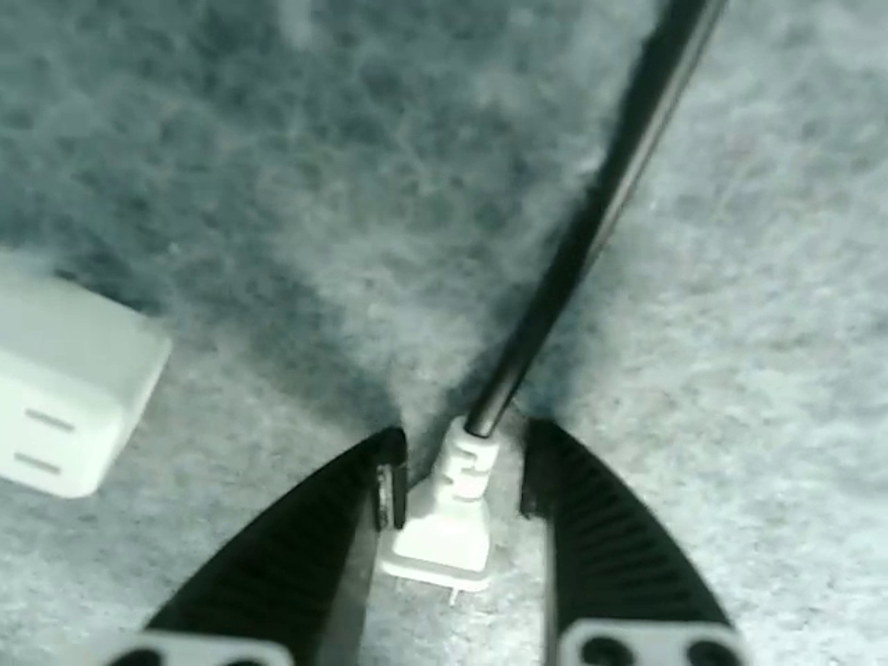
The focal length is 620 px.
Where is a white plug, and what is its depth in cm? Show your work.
Position in the image: (81, 357)
Endpoints: (12, 480), (89, 291)
Span in pixels = √((89 − 12)² + (480 − 291)²) = 204 px
Actual span ≈ 3.4 cm
Distance = focal length × actual span / span in pixels = 620 × 3.4 / 204 = 10.3 cm
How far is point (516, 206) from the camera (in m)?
0.083
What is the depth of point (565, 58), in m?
0.071
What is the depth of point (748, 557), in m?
0.135
